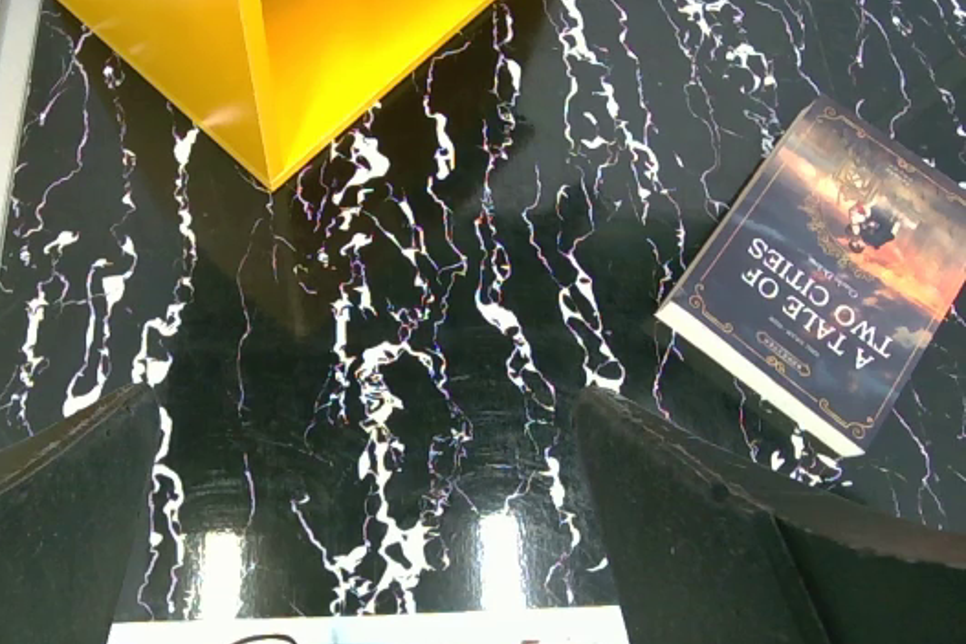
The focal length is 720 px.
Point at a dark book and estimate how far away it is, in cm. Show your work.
Position in the image: (822, 287)
Opposite edges: (736, 203), (928, 341)
Size in the image = sqrt((928 - 736)^2 + (341 - 203)^2) = 236 px
Real size: about 14.7 cm
Distance from the camera = focal length * real size / size in the image = 720 * 14.7 / 236 = 44.8 cm
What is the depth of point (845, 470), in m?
0.438
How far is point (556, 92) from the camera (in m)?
0.519
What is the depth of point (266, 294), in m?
0.455
